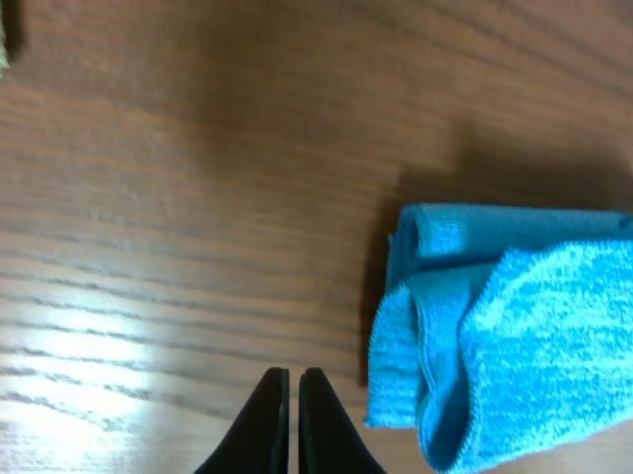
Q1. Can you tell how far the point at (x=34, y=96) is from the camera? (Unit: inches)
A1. 6.0

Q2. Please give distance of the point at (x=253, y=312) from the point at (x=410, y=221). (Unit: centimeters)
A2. 8.1

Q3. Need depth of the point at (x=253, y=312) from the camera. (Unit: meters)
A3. 0.194

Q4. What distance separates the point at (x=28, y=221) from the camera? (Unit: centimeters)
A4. 16.0

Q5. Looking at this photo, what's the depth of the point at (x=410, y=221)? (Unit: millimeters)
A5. 190

